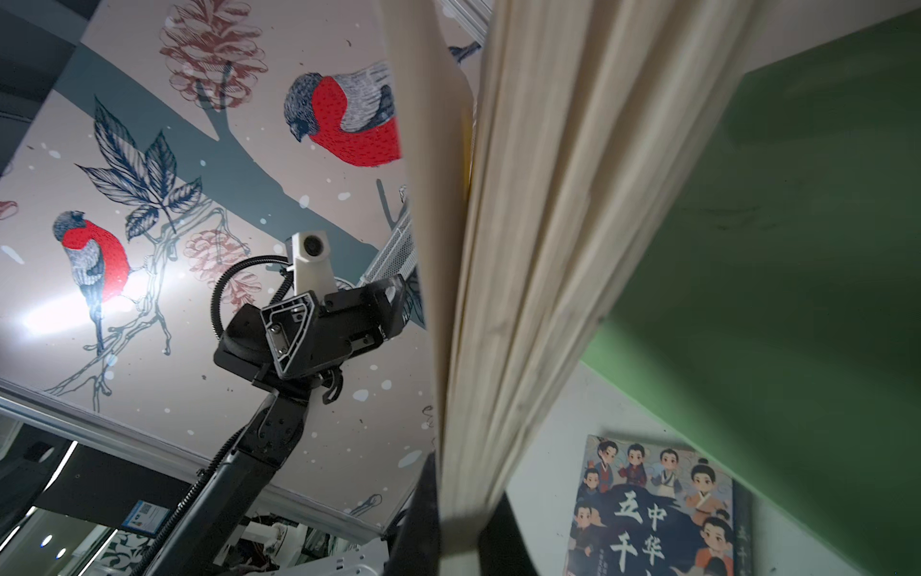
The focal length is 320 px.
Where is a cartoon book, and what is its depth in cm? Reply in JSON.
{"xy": [660, 510], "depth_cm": 33.7}
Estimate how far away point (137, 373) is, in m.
0.63
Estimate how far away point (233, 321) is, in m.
0.37
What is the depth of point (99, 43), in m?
0.53
